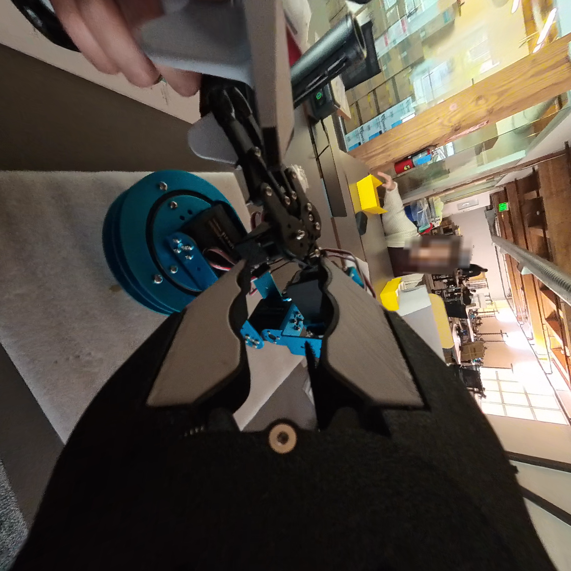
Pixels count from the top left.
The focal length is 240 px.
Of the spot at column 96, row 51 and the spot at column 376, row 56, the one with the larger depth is the spot at column 376, row 56.
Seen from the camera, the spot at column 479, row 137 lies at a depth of 307.2 cm.
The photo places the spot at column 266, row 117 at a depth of 9.6 cm.
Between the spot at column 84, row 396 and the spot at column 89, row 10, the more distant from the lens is the spot at column 84, row 396.
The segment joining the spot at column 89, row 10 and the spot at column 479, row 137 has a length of 429.9 cm.
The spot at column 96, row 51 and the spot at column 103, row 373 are 22.1 cm apart.
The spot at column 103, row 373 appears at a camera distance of 20.0 cm.
